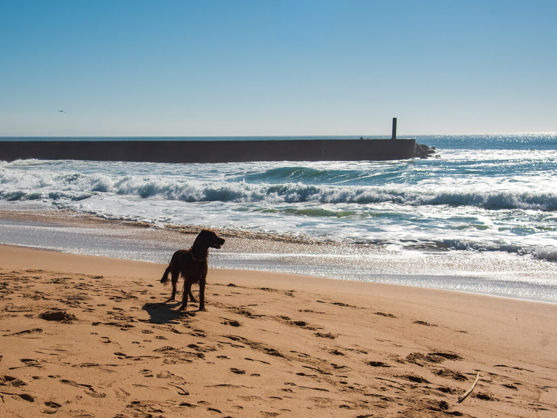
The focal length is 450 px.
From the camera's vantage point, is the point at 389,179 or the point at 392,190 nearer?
the point at 392,190

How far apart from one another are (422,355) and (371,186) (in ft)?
48.9

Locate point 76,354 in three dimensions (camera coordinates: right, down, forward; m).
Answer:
(-1.24, 0.89, 2.71)

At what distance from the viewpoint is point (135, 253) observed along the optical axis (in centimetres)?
753

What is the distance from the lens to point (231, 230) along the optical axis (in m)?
9.79

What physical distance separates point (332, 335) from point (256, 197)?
12.4 m

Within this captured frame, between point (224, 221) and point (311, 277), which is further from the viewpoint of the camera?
point (224, 221)

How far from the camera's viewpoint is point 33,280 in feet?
15.6

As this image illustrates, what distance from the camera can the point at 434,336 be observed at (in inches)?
153

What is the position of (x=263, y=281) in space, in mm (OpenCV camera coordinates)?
(-198, 940, 5821)

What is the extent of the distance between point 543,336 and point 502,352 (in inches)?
29.4

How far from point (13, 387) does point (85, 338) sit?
785 millimetres

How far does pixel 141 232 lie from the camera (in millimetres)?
9585

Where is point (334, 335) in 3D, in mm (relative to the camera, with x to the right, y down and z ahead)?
(458, 1030, 3646)

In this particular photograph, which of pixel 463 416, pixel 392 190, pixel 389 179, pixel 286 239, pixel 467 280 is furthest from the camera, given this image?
pixel 389 179

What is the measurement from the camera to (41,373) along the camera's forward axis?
240 centimetres

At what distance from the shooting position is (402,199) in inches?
585

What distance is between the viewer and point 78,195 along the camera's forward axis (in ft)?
50.7

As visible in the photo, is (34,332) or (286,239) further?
(286,239)

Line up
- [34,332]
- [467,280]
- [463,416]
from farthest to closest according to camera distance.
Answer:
[467,280]
[34,332]
[463,416]

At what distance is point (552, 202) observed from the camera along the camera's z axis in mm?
13411

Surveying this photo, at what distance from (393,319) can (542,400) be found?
5.19 ft

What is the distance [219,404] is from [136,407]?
411 millimetres
